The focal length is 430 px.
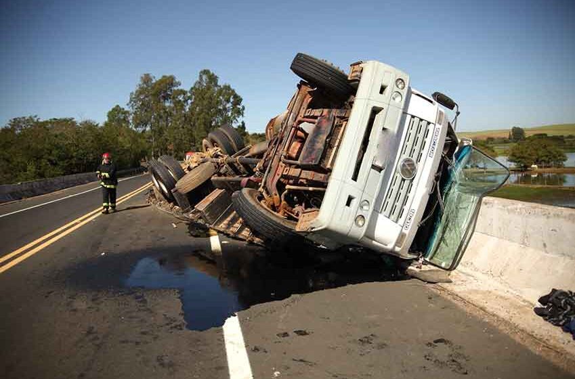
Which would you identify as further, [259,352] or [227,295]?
[227,295]

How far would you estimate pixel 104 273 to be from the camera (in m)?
5.84

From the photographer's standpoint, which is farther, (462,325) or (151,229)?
(151,229)

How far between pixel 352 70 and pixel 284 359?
135 inches

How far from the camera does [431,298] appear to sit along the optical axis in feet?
15.4

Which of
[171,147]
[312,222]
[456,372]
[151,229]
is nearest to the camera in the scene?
[456,372]

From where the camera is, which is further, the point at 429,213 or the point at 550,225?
the point at 429,213

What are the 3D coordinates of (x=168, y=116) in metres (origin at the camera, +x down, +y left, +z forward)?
(-11.43, 18.43, 66.12)

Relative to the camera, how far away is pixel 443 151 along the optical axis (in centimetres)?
577

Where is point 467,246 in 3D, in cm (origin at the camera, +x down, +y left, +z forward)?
(74, -237, 559)

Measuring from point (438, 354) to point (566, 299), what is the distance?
4.68 ft

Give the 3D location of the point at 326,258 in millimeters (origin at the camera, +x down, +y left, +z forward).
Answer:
(1069, -594, 6547)

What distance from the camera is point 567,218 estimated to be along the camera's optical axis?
4.25 metres

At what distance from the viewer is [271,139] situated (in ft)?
21.7

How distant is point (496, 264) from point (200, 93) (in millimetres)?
56825

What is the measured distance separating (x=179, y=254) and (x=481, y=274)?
4543 mm

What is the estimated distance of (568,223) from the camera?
13.9ft

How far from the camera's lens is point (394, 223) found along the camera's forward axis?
4945 millimetres

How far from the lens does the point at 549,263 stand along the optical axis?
431 cm

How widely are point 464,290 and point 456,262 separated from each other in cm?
77

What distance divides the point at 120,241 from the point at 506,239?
644 cm

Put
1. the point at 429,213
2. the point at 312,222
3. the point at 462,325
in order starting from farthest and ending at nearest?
the point at 429,213 → the point at 312,222 → the point at 462,325

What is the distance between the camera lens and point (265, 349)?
3479 millimetres
